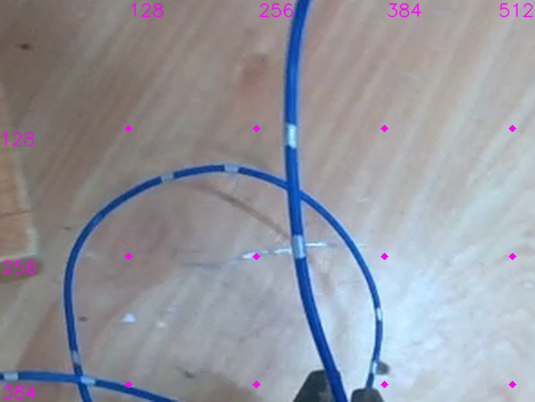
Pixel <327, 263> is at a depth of 7 inches.
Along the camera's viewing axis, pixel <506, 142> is 8 inches out.
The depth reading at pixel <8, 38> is 7 inches.
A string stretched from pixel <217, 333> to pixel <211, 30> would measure 3 inches.
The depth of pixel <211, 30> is 7 inches.
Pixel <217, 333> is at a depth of 7 inches.
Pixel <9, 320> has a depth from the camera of 7 inches.
